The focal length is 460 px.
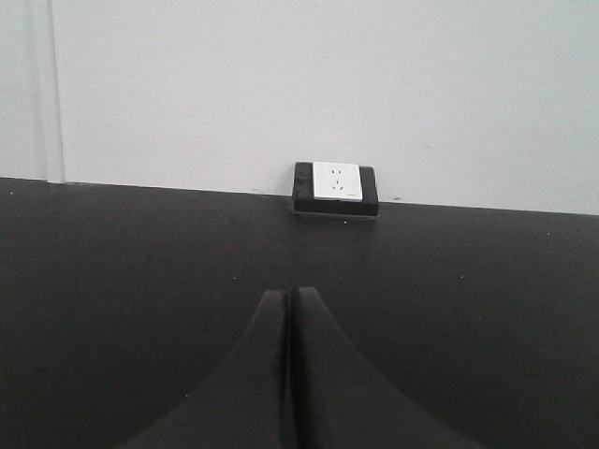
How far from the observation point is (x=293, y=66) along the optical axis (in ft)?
2.628

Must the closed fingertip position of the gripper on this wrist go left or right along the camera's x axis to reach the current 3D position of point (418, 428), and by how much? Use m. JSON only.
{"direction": "right", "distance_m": 0.017}

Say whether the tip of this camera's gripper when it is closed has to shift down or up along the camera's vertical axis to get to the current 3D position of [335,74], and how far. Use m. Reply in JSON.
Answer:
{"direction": "up", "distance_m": 0.256}

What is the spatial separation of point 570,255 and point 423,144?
0.990ft

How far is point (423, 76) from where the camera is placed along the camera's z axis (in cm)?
81.5

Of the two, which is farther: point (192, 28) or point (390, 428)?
point (192, 28)

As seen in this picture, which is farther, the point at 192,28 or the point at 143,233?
the point at 192,28

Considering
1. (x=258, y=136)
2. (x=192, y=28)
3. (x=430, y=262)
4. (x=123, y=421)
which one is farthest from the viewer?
(x=258, y=136)

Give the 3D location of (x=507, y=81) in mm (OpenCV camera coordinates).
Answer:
(387, -215, 825)

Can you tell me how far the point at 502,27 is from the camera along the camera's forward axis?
2.591 ft

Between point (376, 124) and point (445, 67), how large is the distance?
0.151 m

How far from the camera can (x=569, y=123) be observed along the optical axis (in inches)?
33.75

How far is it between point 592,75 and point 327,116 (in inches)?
18.78

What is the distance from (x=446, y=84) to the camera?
0.822 meters

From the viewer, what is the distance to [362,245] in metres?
0.685

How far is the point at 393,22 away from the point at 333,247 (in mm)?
400

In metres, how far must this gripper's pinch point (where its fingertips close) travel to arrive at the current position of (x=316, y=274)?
0.469

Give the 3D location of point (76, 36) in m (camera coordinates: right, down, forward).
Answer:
(-0.352, -0.276, 0.767)

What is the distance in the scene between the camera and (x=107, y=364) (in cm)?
39.8

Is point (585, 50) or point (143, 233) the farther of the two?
point (585, 50)

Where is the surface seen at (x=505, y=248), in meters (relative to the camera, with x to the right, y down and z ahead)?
(0.333, 0.070, 0.715)

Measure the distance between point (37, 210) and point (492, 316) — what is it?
65.9cm

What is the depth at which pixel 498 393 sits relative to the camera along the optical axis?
0.400m

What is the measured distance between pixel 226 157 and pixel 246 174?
1.95 inches

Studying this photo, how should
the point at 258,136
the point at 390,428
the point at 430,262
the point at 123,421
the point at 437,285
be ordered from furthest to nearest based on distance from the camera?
the point at 258,136 → the point at 430,262 → the point at 437,285 → the point at 123,421 → the point at 390,428

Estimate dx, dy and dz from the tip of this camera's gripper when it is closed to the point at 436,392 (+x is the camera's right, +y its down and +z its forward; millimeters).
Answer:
(125, 131, 275)

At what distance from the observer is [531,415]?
1.236ft
